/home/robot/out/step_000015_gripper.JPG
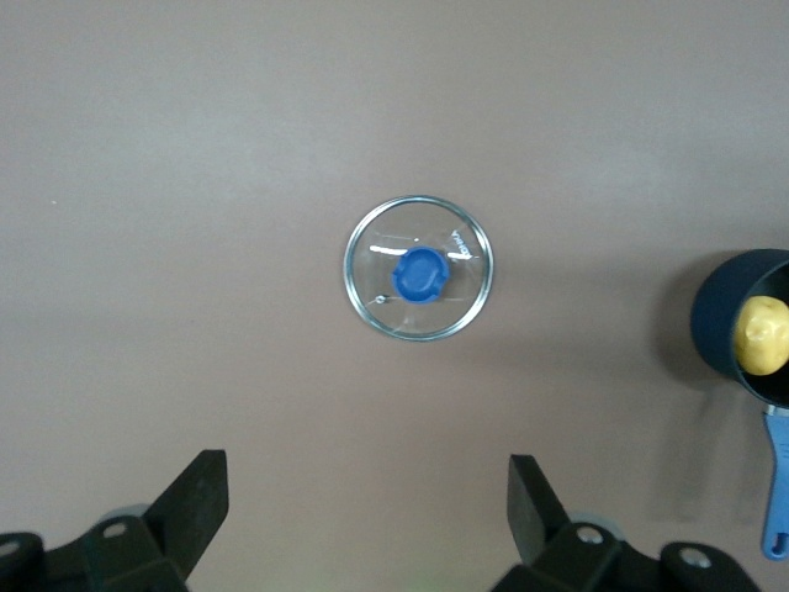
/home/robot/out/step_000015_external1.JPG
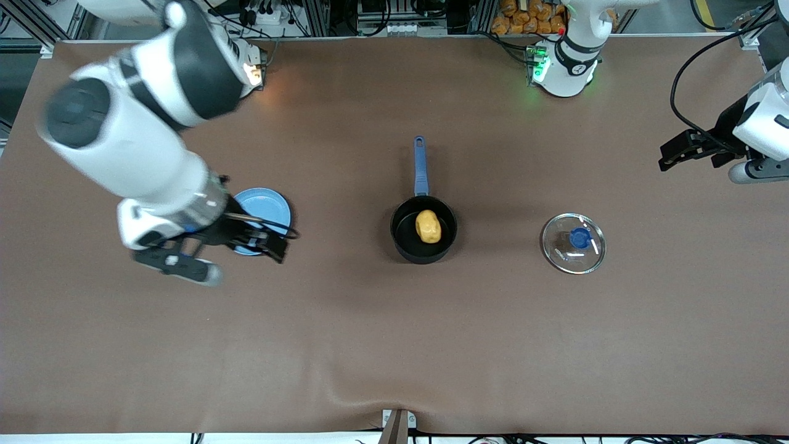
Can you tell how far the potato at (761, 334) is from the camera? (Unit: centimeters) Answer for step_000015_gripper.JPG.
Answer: 51.1 cm
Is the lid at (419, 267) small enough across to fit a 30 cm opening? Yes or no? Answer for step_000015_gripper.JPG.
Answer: yes
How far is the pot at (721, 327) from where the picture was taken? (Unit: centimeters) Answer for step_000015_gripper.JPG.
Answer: 51.5 cm
